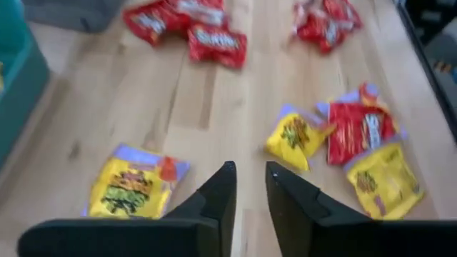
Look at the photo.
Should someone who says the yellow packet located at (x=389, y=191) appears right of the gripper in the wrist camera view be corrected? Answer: no
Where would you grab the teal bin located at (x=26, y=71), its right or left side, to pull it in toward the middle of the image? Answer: right
